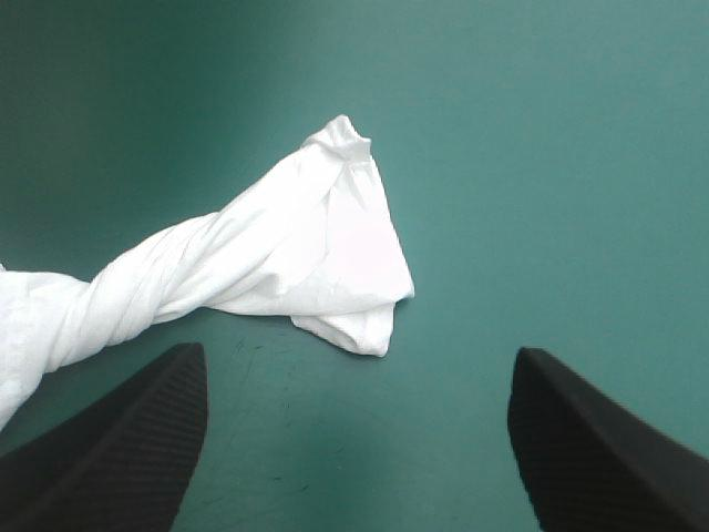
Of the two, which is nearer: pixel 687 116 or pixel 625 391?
pixel 625 391

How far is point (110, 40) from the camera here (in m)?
0.478

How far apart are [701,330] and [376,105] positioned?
1.017ft

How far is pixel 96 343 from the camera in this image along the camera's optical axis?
0.384 m

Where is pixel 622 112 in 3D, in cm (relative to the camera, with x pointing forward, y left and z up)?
(47.8, -23.2, 11.0)

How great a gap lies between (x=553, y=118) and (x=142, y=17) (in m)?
0.370

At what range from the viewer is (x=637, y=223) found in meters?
0.445

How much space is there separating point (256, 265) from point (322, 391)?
10.4cm

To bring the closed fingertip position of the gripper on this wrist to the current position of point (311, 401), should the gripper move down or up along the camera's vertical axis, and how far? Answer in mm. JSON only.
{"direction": "down", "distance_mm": 83}

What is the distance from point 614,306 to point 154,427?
40.2 centimetres

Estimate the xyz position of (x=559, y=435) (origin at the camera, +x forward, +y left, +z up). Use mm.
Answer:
(97, -36, -34)

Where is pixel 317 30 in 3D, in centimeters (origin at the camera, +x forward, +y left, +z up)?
(49.3, 3.3, 18.8)

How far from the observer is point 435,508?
0.370 m

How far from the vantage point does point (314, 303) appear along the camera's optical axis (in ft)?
1.282

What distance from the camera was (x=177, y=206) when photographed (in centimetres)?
43.1

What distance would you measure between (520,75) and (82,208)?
38.1cm

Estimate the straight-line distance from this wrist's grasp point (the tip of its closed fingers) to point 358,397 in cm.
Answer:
28.0

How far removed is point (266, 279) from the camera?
40.1cm

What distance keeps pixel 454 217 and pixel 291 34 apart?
0.220 metres

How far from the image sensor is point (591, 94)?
1.584 feet

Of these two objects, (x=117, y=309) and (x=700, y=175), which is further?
(x=700, y=175)

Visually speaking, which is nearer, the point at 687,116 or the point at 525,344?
the point at 525,344

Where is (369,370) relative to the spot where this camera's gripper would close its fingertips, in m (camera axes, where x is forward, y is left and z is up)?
(0.275, -0.010, -0.063)

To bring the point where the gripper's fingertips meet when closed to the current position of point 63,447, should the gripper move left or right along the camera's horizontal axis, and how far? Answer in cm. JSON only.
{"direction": "left", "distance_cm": 4.2}

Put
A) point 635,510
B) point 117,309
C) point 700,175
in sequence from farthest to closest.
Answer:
1. point 700,175
2. point 117,309
3. point 635,510

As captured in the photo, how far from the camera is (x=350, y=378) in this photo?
39.5 cm

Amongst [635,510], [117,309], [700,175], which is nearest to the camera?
[635,510]
